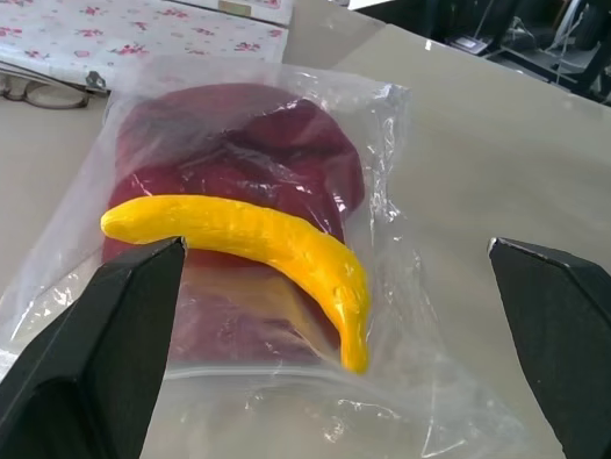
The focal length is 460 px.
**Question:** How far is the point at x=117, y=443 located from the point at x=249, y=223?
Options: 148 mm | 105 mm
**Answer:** 148 mm

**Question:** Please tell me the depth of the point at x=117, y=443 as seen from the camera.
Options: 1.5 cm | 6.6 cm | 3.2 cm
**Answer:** 6.6 cm

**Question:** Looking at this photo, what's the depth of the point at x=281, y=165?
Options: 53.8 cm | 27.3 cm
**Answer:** 27.3 cm

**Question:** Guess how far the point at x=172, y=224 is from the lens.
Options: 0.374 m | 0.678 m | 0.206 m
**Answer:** 0.206 m

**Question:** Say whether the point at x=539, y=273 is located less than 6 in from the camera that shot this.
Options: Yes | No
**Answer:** Yes

